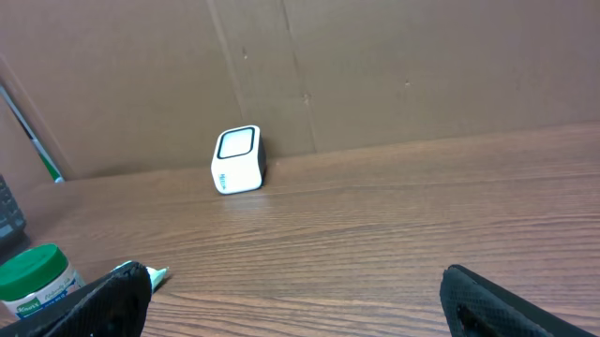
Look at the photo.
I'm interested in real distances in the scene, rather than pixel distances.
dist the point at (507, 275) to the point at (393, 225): 0.132 metres.
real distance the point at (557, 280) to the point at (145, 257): 0.493 metres.
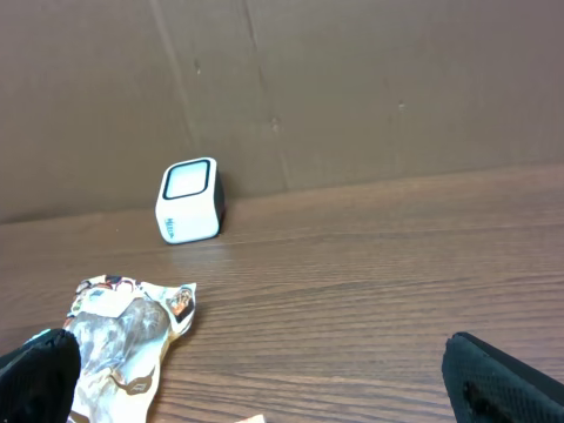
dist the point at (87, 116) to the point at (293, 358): 0.580 metres.
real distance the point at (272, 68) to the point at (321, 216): 0.232 metres.
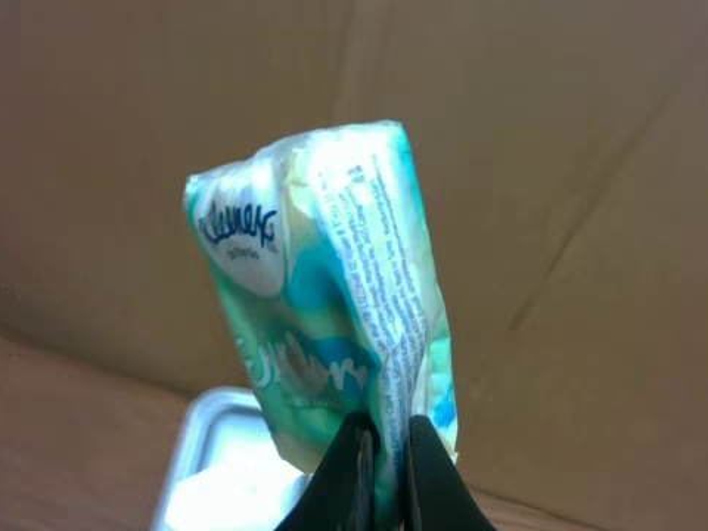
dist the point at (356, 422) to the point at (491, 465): 0.345 metres.
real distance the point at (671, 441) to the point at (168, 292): 0.377 metres.
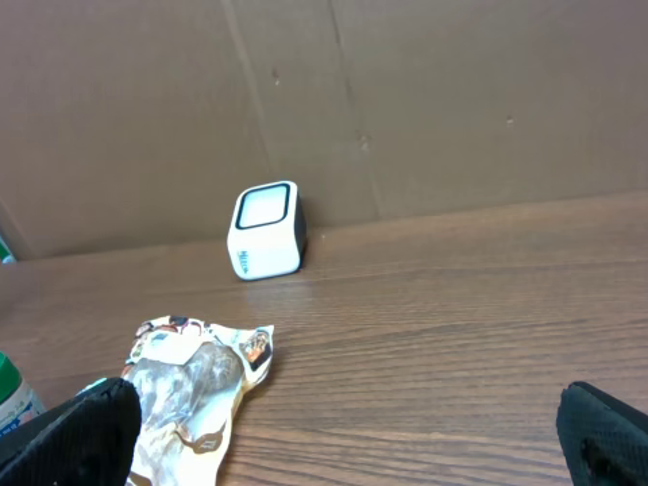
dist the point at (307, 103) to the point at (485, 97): 0.234 metres.
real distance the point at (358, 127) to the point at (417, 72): 0.106 metres.
